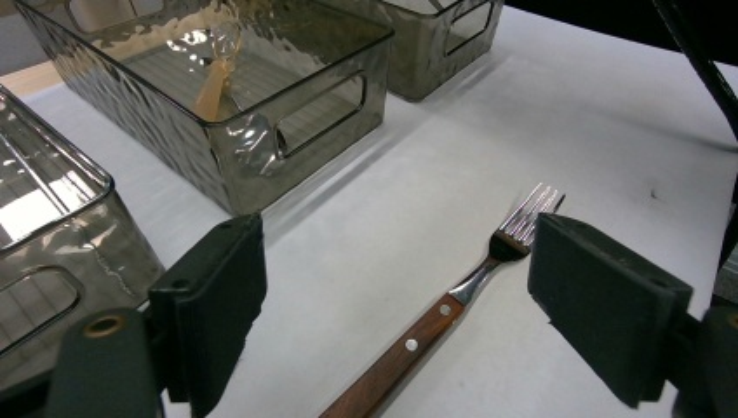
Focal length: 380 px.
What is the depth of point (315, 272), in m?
0.22
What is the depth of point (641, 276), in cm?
6.8
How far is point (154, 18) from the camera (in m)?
0.37
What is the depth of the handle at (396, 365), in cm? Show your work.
Physical size: about 1.3 cm
Edge pixels: (385, 354), (406, 375)
Apparent size = sqrt((406 - 385)^2 + (375 - 354)^2) = 30 px
Depth = focal length * physical size / apparent size = 380 * 1.3 / 30 = 16.5 cm
